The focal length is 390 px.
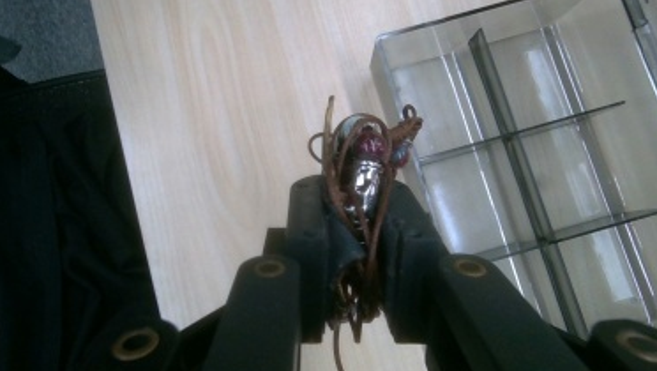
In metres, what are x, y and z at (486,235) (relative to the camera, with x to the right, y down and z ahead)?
(0.090, 0.029, 0.224)

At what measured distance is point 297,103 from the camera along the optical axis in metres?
0.230

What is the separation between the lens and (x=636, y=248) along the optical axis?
0.732 feet

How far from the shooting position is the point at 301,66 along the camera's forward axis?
0.763 feet

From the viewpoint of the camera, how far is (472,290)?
0.065 m

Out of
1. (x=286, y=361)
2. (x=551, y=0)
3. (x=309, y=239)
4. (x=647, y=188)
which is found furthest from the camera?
(x=647, y=188)

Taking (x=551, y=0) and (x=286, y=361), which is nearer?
(x=286, y=361)

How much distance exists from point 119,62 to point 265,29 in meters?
0.094

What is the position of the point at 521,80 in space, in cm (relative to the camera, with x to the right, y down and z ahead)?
(11.5, -6.3, 23.3)

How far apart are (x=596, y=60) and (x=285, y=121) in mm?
188

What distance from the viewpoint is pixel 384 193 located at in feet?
0.293

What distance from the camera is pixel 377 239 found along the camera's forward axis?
8.5cm

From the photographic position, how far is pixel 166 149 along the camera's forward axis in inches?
8.92

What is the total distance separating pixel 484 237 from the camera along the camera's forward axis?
22.4 cm

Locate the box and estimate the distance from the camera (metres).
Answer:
[502, 115], 0.230 metres

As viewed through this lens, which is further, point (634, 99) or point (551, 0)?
point (634, 99)

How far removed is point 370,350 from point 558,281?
11.1 centimetres

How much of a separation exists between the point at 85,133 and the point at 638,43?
0.412 m
